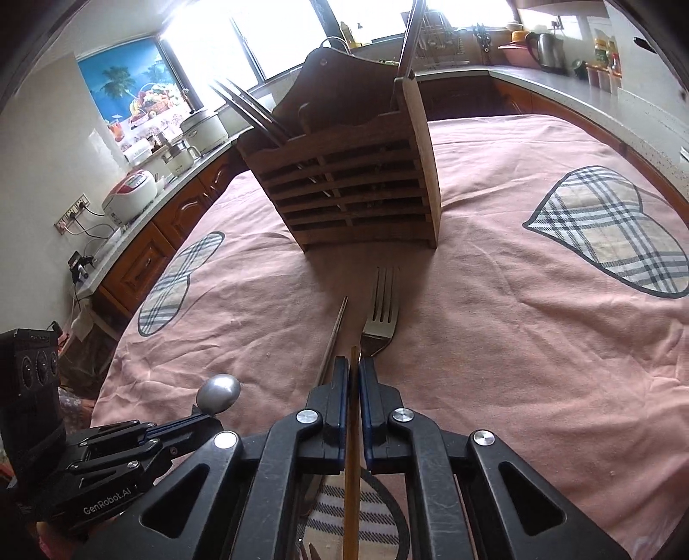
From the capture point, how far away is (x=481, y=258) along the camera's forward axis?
0.610 ft

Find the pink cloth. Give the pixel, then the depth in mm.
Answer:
(517, 345), 133 mm

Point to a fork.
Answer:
(381,315)

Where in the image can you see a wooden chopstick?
(352, 465)

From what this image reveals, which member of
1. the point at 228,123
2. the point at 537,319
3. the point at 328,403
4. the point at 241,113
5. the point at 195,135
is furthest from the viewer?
the point at 228,123

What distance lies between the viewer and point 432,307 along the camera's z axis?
0.574 feet

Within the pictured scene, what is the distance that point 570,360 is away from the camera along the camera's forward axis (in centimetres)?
11.1

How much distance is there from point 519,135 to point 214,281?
0.497m

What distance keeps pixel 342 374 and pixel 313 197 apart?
16.2cm

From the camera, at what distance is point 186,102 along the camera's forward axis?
1.513 m

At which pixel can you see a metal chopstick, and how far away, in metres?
(334, 336), 0.185 metres

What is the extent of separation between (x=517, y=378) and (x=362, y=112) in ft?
0.735

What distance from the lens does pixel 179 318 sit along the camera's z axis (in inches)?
10.68

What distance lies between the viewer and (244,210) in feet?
1.359

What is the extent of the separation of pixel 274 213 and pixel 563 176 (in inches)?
15.20

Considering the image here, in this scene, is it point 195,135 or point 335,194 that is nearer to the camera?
point 335,194

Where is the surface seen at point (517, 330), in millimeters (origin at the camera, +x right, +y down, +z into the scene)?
(103, 22, 139)

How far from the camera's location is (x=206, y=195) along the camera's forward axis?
1.127 m

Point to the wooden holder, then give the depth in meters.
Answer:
(353, 190), 0.195 meters

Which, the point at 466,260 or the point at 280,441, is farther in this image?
the point at 466,260

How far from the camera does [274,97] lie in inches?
56.78

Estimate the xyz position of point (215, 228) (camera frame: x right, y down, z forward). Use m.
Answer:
(-0.234, -0.116, 0.408)
